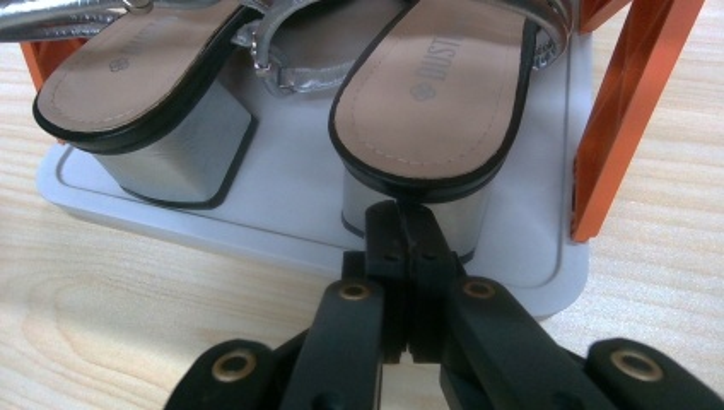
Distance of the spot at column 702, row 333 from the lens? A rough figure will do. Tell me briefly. It's roughly 0.13 meters from the lens.
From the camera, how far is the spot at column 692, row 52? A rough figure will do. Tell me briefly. Somewhere near 0.18 meters.
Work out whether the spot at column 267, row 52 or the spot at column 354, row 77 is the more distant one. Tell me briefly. It would be the spot at column 267, row 52.
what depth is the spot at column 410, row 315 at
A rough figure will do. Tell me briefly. Close to 0.08 meters.
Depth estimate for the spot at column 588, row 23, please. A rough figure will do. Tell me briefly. 0.18 meters or so.
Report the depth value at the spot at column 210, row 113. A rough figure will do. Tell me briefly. 0.14 meters or so.
